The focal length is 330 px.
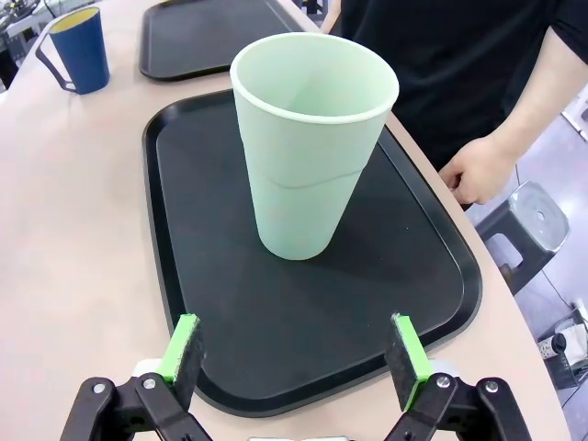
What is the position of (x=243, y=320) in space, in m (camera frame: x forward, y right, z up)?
(0.252, -0.041, -0.072)

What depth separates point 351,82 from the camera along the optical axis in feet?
0.626

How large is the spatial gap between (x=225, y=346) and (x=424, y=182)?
246 millimetres

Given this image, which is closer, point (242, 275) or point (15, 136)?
point (242, 275)

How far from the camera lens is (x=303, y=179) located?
179 millimetres

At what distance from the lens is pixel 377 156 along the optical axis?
352mm

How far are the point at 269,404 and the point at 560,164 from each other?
7.936 feet

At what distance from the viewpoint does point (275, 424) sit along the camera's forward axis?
21.6 cm

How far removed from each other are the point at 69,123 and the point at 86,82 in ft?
0.221

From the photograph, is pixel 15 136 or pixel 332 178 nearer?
pixel 332 178

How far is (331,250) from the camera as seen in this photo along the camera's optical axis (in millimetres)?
289

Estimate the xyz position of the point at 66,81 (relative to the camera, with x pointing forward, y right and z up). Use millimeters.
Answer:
(395, -357, 229)

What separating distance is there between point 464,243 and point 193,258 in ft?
0.819

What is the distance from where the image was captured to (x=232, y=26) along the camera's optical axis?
50.2cm

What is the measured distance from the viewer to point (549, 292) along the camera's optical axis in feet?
3.966

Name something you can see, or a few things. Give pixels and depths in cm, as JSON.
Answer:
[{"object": "handle", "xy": [53, 70], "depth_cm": 35.6}, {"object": "tall pale mint-green tumbler", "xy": [308, 159], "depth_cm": 16.4}]

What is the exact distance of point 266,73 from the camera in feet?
0.609

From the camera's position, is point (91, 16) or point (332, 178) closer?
point (332, 178)
